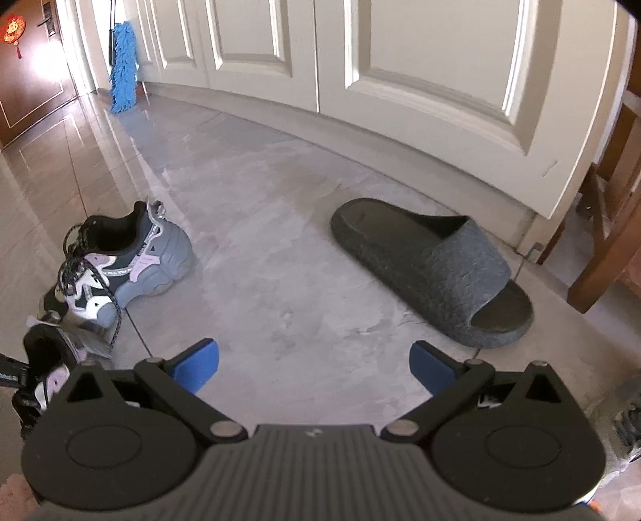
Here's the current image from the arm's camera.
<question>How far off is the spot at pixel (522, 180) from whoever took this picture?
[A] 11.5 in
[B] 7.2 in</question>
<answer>[A]</answer>
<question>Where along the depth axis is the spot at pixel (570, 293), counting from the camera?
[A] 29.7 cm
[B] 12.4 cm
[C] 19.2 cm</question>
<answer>[A]</answer>
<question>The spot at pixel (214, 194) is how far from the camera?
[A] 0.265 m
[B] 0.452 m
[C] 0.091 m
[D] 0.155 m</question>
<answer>[B]</answer>
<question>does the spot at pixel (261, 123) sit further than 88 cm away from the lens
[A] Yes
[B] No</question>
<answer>[B]</answer>
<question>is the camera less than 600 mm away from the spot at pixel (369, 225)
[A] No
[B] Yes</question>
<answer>[B]</answer>
